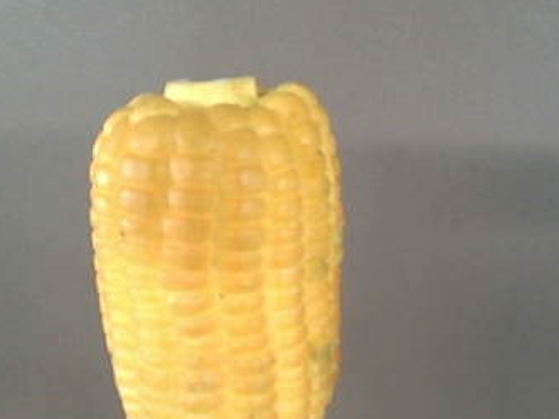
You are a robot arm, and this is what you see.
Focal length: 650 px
Now find how far the surface at (179, 39) is from the surface at (147, 283).
Estimated: 0.217m.
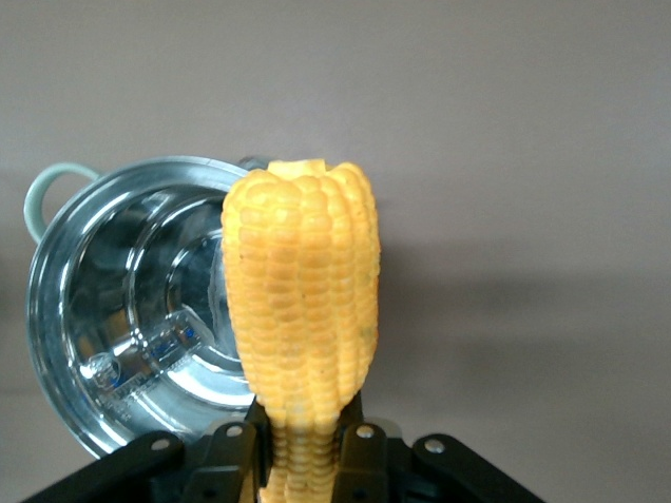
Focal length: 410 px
Now find how far the surface at (142, 174) is from the surface at (77, 32).
Estimated: 0.249m.
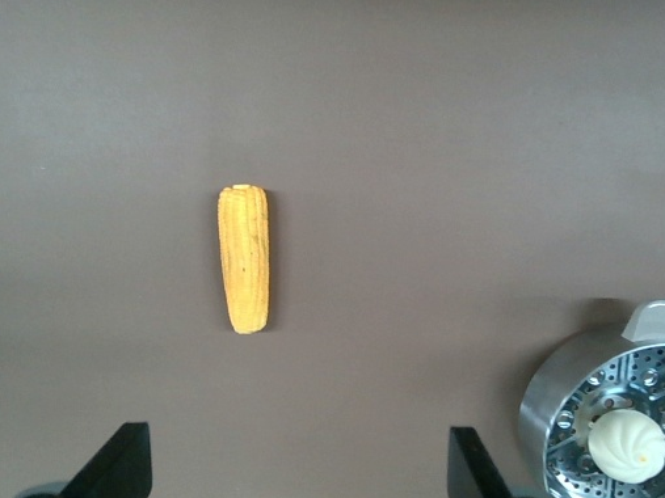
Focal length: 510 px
Now find how far the surface at (131, 229) is from the surface at (209, 316).
Estimated: 0.127m.
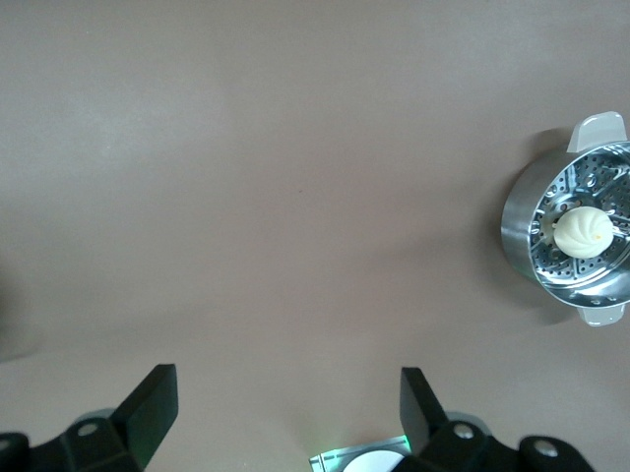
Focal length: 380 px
Now find how far the surface at (303, 261) is from the surface at (460, 59).
Estimated: 0.365m.
